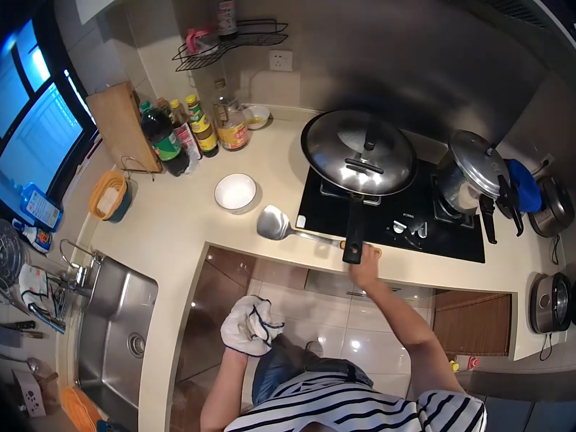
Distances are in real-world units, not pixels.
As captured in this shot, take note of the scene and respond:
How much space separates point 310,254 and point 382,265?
0.724 ft

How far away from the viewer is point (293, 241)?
0.65 meters

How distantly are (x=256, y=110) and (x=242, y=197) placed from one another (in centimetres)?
41.3

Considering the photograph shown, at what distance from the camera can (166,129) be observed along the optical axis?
1.987 ft

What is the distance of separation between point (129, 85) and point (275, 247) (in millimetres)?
681

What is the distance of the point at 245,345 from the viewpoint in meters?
0.40

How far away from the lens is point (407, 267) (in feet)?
1.97

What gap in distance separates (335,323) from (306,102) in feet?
3.94

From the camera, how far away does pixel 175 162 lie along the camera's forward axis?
72.5cm

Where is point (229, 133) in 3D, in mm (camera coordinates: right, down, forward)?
(-207, -286, 719)

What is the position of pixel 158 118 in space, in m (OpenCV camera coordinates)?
(-0.409, -0.306, 0.560)

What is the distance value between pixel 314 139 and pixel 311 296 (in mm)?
1061

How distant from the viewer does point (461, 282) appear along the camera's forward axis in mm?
604

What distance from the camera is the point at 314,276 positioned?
54.77 inches

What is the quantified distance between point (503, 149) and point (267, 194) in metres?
0.94

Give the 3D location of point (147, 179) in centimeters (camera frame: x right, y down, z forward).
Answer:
(-58.6, -15.5, 77.6)

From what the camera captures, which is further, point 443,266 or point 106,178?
point 106,178

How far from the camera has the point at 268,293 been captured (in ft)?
4.41

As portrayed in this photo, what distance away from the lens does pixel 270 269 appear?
1392 mm
